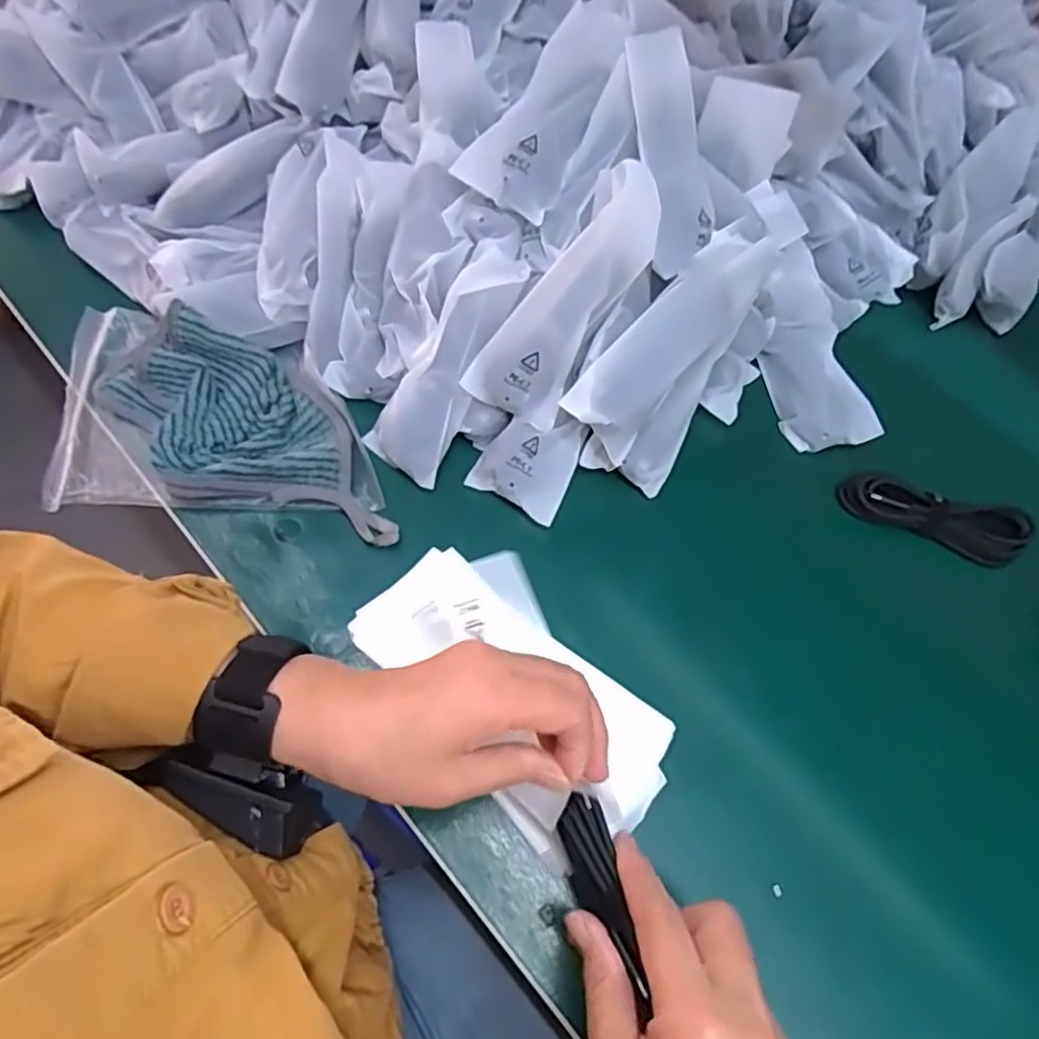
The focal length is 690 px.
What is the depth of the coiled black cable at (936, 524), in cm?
43.4
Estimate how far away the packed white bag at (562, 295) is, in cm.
40.5
